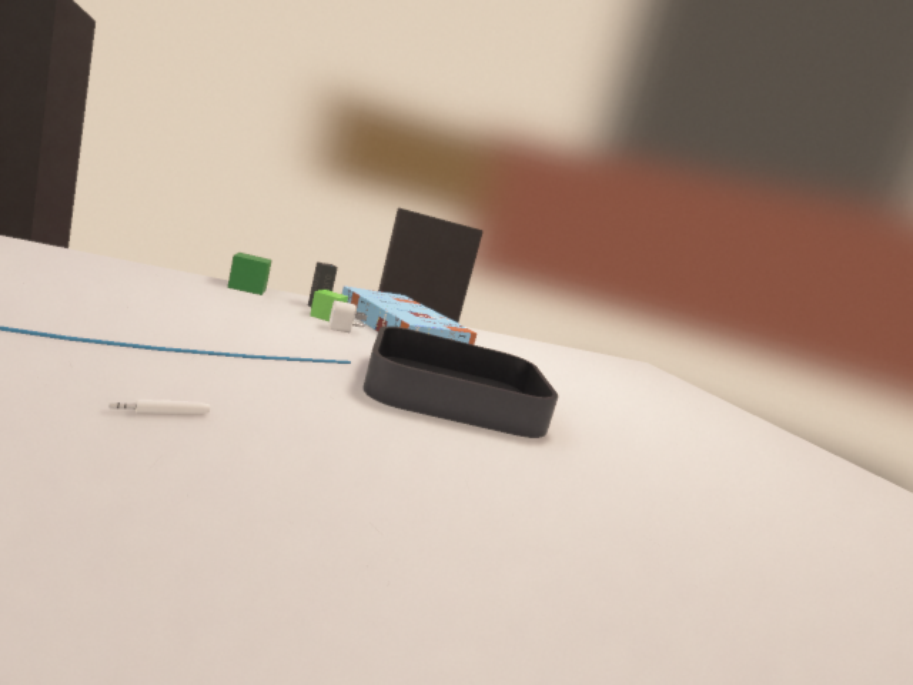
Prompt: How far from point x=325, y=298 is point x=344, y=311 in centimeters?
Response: 5.4

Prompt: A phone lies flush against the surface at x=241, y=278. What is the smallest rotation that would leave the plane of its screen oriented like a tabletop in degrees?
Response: 90

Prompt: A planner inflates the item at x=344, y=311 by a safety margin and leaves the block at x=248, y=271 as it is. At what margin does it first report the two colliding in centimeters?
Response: 13.0

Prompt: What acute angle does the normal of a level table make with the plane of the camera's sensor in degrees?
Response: 11

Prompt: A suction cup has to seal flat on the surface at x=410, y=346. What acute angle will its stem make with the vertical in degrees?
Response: 90

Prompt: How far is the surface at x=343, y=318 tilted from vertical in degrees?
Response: 0

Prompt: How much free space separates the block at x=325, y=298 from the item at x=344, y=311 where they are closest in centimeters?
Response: 2.1

